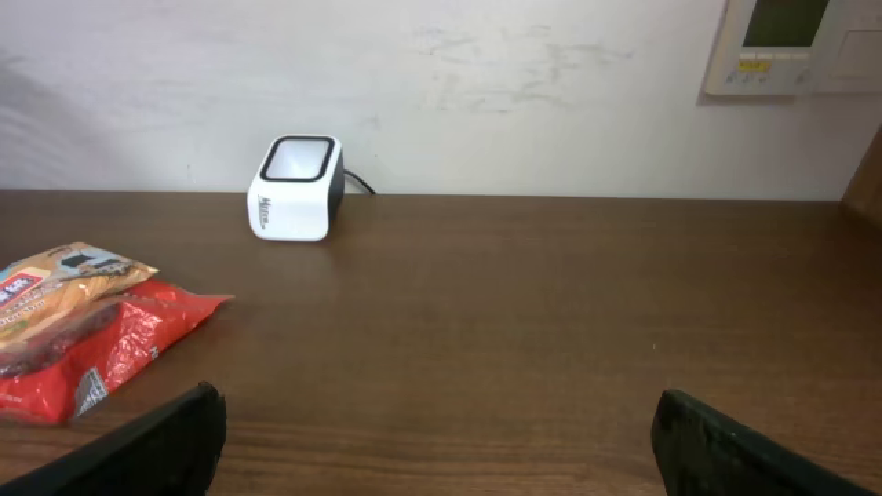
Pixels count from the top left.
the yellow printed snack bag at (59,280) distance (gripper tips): 40.6 cm
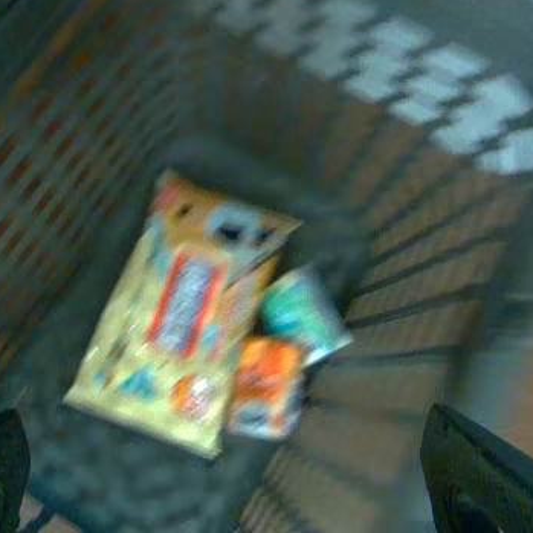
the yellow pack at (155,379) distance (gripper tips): 32.8 cm
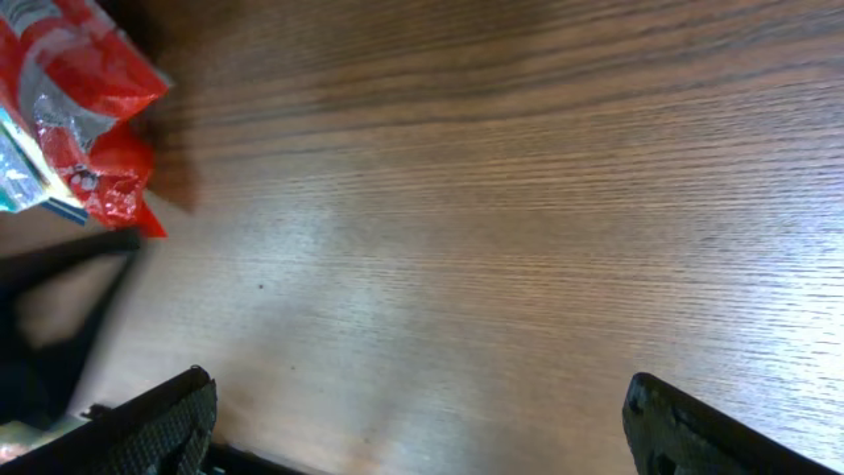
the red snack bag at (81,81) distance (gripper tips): 20.4 cm
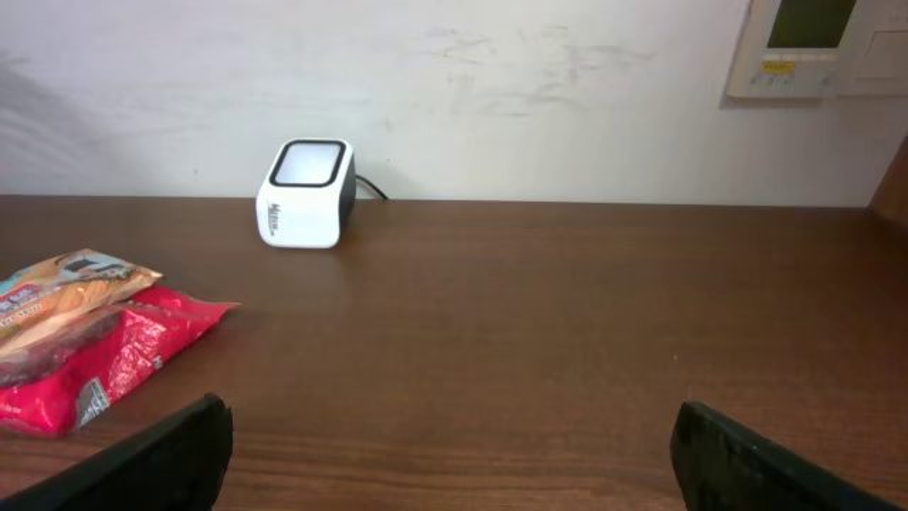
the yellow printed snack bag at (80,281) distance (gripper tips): 40.2 cm
